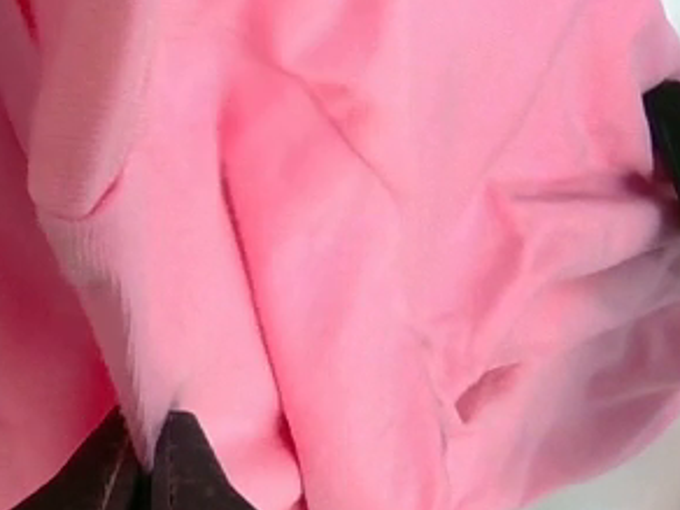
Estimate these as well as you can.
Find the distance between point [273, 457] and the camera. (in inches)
About 9.3 in
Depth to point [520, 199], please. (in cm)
About 28.7 cm
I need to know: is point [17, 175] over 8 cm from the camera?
Yep
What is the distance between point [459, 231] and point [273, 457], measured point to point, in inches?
About 3.4 in
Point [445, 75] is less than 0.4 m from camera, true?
Yep
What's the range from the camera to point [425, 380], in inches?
About 11.0 in
